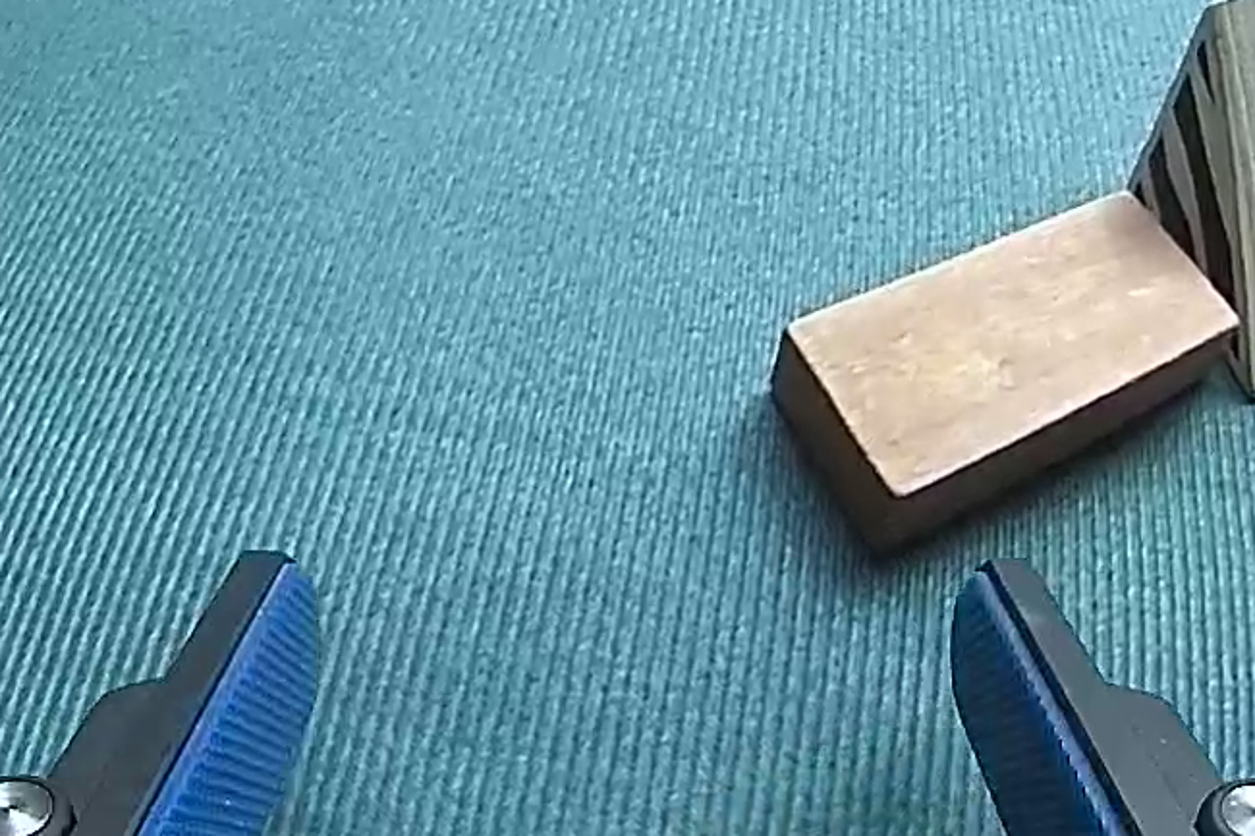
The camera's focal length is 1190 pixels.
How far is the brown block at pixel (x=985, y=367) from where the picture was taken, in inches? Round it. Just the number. 6
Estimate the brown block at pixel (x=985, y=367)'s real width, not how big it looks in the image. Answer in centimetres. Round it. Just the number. 3
